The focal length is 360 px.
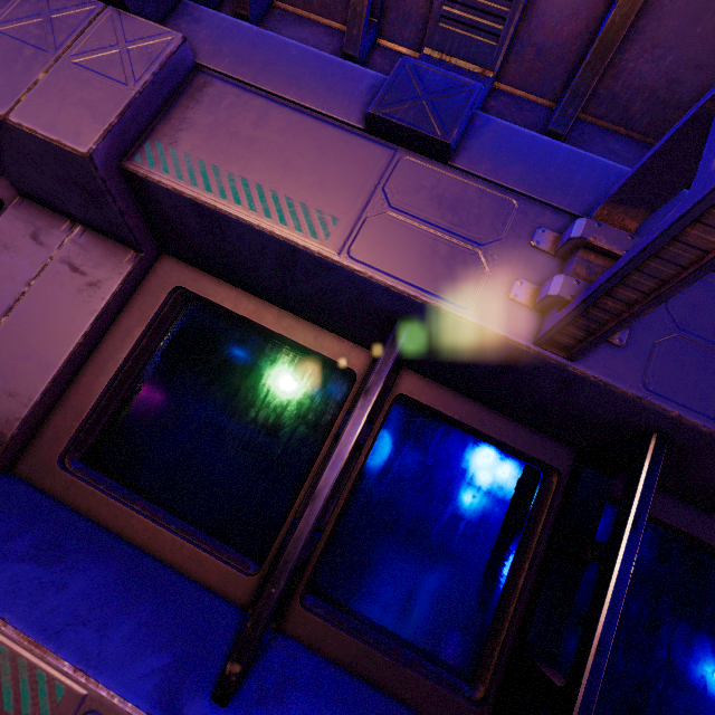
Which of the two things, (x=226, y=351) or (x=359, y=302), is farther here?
(x=226, y=351)

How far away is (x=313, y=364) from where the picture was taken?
2139 mm

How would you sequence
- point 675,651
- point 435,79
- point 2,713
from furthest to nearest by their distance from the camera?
point 675,651 > point 435,79 > point 2,713

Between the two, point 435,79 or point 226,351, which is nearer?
point 435,79

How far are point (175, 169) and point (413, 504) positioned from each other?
204cm

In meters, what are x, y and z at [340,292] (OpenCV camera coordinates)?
(-0.08, -0.31, 1.67)

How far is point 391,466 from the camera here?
200cm

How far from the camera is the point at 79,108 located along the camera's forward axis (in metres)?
1.55

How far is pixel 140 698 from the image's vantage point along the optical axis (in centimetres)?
117

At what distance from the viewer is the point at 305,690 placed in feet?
4.72

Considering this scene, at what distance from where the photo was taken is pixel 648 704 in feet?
5.66

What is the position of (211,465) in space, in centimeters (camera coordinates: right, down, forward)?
(-81, 60, 200)

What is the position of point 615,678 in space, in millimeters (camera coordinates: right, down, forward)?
(1261, 1572, 1750)

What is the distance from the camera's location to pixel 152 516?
6.02 feet

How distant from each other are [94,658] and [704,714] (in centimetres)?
270

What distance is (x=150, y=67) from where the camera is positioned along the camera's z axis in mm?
1605

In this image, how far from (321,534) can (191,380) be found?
115cm

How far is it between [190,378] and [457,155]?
1.85m

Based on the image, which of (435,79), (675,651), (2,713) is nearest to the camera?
(2,713)

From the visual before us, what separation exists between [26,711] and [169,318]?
1688 mm

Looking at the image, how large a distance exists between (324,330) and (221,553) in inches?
49.7

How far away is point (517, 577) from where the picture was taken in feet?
5.83

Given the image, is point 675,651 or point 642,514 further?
point 675,651
